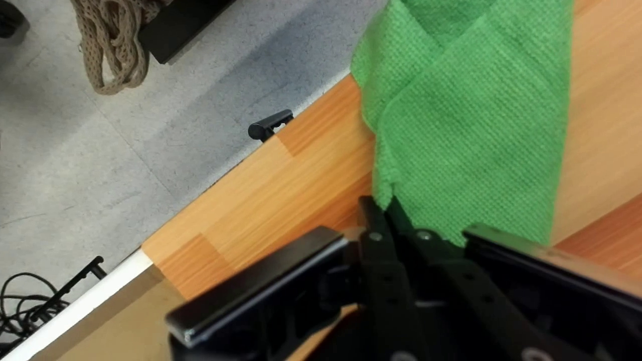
Find a green towel. Give the pixel, then the depth in centimetres. -> column 476, row 130, 17 centimetres
So how far away from us is the tabletop @ column 251, row 195 in this picture? No need to be exact. -> 21 centimetres
Quick one: depth of the surface at column 112, row 310? No need to be exact. -> 34 centimetres
Of the surface at column 503, row 307 and the surface at column 104, row 54, is the latter farther from the camera? True or false? -> true
